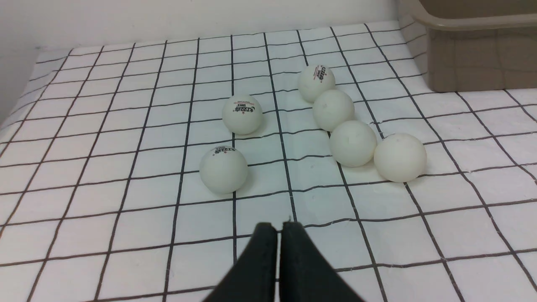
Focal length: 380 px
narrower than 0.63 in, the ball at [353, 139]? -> nope
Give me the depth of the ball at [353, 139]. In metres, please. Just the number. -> 0.314
